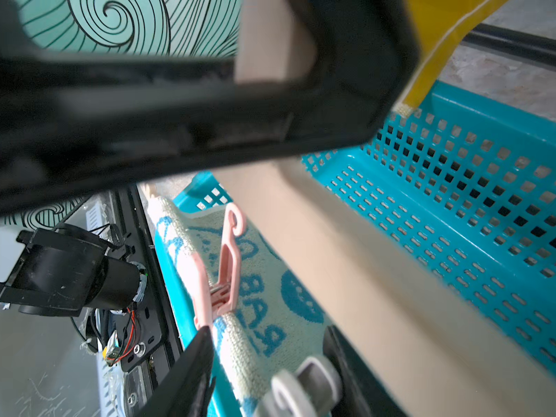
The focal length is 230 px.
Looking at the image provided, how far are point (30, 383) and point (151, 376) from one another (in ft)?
0.82

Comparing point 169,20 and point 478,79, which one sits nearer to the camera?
point 478,79

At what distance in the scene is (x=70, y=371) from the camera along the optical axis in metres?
0.33

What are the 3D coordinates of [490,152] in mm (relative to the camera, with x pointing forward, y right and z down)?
(173, 148, -37)

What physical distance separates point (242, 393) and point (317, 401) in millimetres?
37

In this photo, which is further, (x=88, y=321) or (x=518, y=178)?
(x=88, y=321)

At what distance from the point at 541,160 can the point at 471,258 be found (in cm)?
9.7

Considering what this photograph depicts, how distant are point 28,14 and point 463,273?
633 mm

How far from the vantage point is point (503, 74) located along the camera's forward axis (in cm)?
28.5

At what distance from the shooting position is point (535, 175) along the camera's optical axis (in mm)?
159

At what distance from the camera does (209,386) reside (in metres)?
0.09

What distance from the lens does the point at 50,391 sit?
325 millimetres

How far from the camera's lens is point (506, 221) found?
0.633 feet

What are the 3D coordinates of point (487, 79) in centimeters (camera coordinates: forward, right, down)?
(29.0, 24.5, -14.2)

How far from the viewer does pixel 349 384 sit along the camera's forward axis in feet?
0.21

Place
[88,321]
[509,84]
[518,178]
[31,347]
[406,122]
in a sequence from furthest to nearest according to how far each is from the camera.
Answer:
[31,347] → [88,321] → [509,84] → [406,122] → [518,178]

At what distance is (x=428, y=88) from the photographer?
183mm

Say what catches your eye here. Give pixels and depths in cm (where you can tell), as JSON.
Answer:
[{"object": "pale grey peg", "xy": [303, 382], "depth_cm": 6.8}, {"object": "pink peg", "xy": [221, 268]}]
